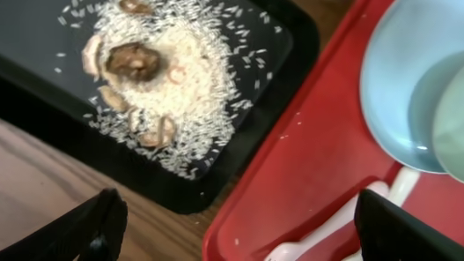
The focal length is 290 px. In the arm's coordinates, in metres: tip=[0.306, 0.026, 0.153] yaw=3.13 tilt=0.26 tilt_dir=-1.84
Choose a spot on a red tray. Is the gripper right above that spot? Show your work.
Red tray: pixel (320, 160)
Spot straight below the gripper: (227, 104)
Offset right in the picture ≈ 0.090 m
Offset up in the picture ≈ -0.055 m
Picture right, in the arm's axes = (cos(yaw), sin(yaw)) = (cos(3.13), sin(3.13)) = (-1.000, 0.012)
Picture up, in the arm's axes = (-sin(yaw), cos(yaw)) = (-0.012, -1.000)
Move = offset right × picture right + offset up × picture up = 0.090 × (-1.000, 0.012) + (-0.055) × (-0.012, -1.000) = (-0.089, 0.056) m
New position = tip + move = (0.306, 0.026) + (-0.089, 0.056) = (0.217, 0.082) m
Length of the move = √((-0.089)² + 0.056²) = 0.105 m
Lined up (within 0.02 m)? 0.105 ≥ 0.02, so no
